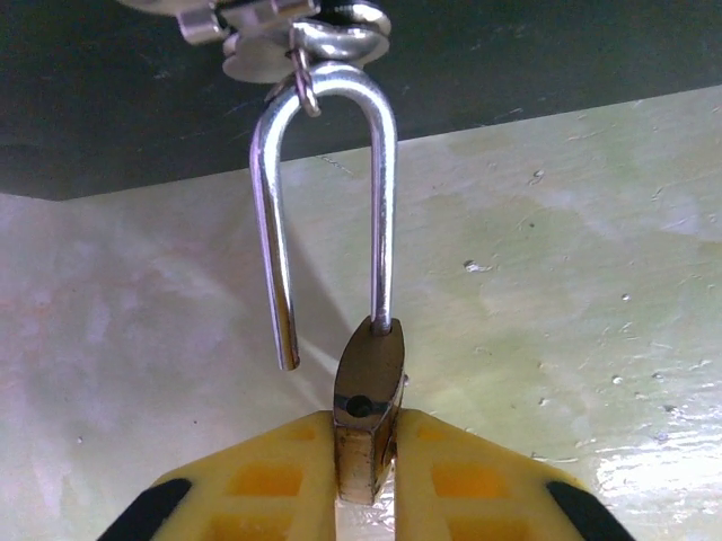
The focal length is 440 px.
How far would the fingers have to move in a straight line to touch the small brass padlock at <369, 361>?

0.5 inches

